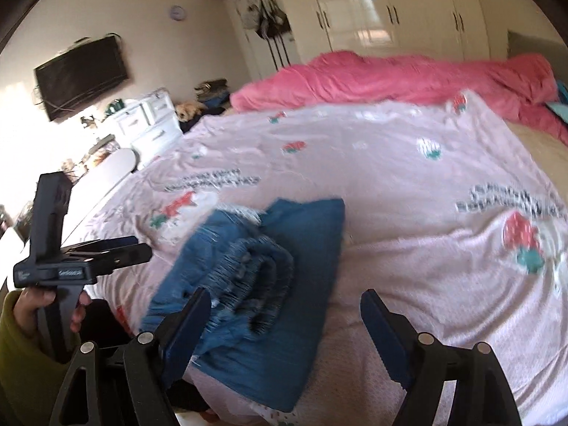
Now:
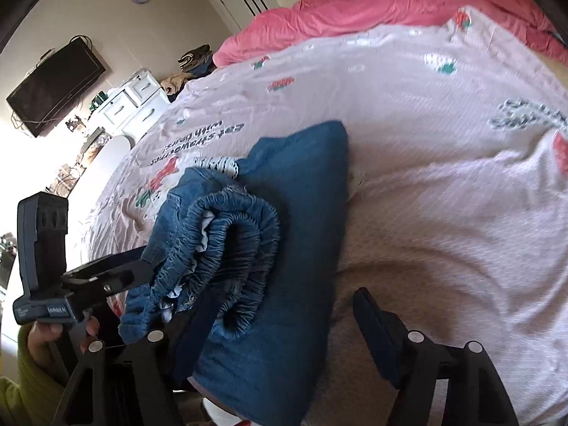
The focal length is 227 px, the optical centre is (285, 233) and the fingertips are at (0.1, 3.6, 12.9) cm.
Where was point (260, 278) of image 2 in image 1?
[278, 301]
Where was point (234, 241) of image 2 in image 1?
[262, 274]
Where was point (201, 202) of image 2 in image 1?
[246, 243]
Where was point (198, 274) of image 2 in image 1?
[233, 293]
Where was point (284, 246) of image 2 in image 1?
[294, 282]
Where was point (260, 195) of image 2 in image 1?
[284, 246]
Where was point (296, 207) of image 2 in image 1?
[305, 257]
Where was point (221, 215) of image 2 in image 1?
[255, 254]
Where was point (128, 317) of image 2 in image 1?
[153, 319]
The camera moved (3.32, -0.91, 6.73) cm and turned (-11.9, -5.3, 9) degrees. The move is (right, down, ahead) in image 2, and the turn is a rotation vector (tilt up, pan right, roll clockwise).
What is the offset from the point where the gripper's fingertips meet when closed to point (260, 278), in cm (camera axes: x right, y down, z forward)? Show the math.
Match in image 1: (278, 301)
Lens distortion: small
With the camera's turn undone = (278, 301) rotated by (11.9, 5.3, -9) degrees = (306, 251)
Shift in x = 306 − 260 = 46 px
Pixels from centre = 306 − 285 = 21 px
Depth = (focal length × move right − pixels from centre × move ahead) ÷ shift = (227 × 3.32 − 21 × 6.73) ÷ 46 = (753.64 − 141.33) ÷ 46 = 612.31 ÷ 46 = 13.3 cm
Right of the camera = (x − centre x) × depth ÷ focal length = (260 − 285) × 13.3 ÷ 227 = -1.5 cm
Down from the camera = (y − centre y) × depth ÷ focal length = (278 − 233) × 13.3 ÷ 227 = 2.6 cm
Offset = (right, down, depth) − fingertips = (-1.5, 2.6, 13.3) − (0.1, 3.6, 12.9) = (-1.6, -1.0, 0.4) cm
If I closed now, would that point be between the fingertips? maybe
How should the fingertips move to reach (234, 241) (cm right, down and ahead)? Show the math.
Match in image 1: (262, 274)
Lens distortion: small
With the camera's turn undone = (262, 274) rotated by (11.9, 5.3, -9) degrees = (286, 228)
Shift in x = 286 − 234 = 52 px
Pixels from centre = 286 − 285 = 1 px
Depth = (focal length × move right − pixels from centre × move ahead) ÷ shift = (227 × 3.32 − 1 × 6.73) ÷ 52 = (753.64 − 6.73) ÷ 52 = 746.91 ÷ 52 = 14.4 cm
Right of the camera = (x − centre x) × depth ÷ focal length = (234 − 285) × 14.4 ÷ 227 = -3.2 cm
Down from the camera = (y − centre y) × depth ÷ focal length = (241 − 233) × 14.4 ÷ 227 = 0.5 cm
Offset = (right, down, depth) − fingertips = (-3.2, 0.5, 14.4) − (0.1, 3.6, 12.9) = (-3.3, -3.1, 1.5) cm
If I closed now, would that point be between the fingertips? no
